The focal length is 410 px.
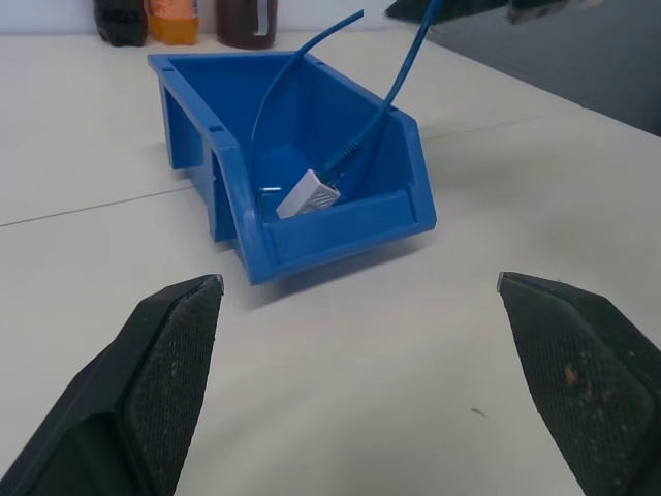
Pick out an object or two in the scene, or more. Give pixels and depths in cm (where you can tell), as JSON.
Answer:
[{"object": "blue cable", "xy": [381, 110]}, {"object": "white coupler", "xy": [309, 193], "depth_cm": 25.1}]

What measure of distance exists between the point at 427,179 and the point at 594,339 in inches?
7.38

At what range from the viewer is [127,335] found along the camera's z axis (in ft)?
0.226

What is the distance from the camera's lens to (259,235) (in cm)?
19.7

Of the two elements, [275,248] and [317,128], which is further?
[317,128]

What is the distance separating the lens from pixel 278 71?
0.303 meters

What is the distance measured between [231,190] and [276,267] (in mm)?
43

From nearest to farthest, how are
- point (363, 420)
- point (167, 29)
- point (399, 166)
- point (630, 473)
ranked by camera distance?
point (630, 473)
point (363, 420)
point (399, 166)
point (167, 29)

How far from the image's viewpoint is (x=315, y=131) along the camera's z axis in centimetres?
31.7

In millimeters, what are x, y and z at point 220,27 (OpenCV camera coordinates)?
(-160, -324, 587)

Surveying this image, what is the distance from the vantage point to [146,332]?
69mm

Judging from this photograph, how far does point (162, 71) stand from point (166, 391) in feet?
0.780

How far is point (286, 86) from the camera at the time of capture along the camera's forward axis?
0.312m

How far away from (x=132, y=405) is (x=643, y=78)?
1029 mm

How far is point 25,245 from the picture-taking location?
239mm

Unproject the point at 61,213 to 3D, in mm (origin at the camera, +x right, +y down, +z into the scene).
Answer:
(-178, -24, 267)

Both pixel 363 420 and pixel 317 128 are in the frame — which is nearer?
pixel 363 420

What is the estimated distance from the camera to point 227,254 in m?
0.255
